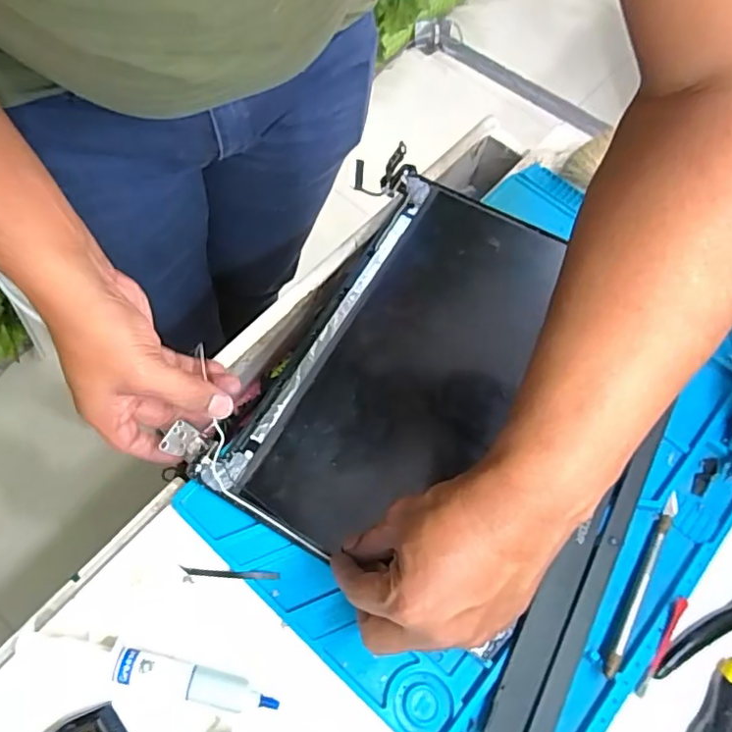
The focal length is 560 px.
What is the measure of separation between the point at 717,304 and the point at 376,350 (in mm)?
246

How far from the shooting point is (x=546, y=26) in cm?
217.5

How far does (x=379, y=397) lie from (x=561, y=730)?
25.5 cm

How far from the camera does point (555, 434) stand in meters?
0.303

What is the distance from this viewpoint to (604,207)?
1.030 feet

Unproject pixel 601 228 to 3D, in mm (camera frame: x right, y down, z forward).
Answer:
(120, -70, 310)

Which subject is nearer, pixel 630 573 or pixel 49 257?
pixel 49 257

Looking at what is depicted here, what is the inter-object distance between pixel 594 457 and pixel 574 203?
0.357 meters

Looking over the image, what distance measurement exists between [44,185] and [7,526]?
0.965 m

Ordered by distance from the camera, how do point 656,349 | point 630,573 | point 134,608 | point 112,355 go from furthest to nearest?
point 630,573 → point 134,608 → point 112,355 → point 656,349

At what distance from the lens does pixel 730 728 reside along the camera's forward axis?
378 mm

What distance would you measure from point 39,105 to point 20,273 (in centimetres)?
17.6

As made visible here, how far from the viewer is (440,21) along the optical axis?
6.147ft

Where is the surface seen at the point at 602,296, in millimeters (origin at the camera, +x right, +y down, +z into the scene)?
(117, -34, 300)

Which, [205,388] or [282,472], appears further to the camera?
[282,472]

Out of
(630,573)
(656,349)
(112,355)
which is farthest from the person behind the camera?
(630,573)

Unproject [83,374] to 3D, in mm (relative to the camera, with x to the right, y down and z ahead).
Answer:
(-181, 6, 344)

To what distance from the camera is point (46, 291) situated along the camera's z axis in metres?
0.321

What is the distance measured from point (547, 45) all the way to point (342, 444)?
2.201m

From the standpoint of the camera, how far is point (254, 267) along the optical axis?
726 mm

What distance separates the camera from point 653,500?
0.457m

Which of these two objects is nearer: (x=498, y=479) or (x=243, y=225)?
(x=498, y=479)

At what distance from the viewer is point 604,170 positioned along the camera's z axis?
33.0 cm
